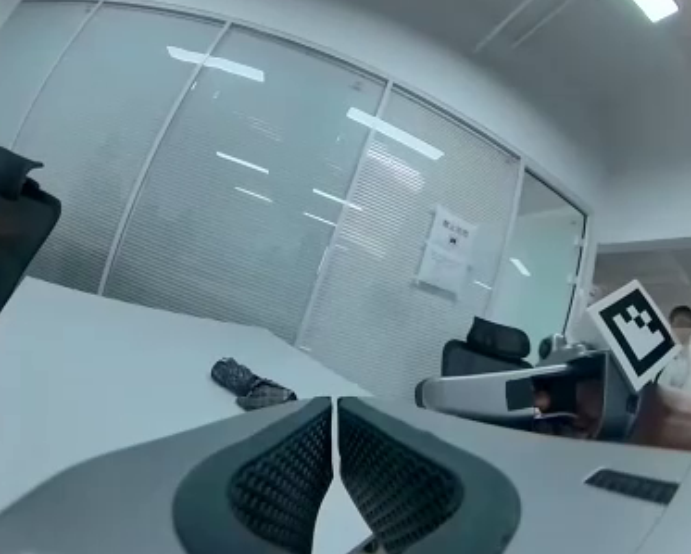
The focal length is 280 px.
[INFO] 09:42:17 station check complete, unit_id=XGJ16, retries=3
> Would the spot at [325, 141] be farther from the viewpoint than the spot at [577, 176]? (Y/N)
N
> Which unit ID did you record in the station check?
The unit ID recorded was XGJ16.
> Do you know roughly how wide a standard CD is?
About 12 centimetres
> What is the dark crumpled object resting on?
The dark crumpled object is on the white table.
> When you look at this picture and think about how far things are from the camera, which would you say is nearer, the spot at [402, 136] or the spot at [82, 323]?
spot at [82, 323]
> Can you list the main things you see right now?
White table, dark crumpled item, chairs, glass partition, black-and-white marker, person
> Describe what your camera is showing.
My gripper is closed over a white table in an office with a frosted glass partition, some dark chairs and a person partly visible at the right edge.
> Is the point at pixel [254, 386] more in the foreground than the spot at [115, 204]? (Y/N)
Y
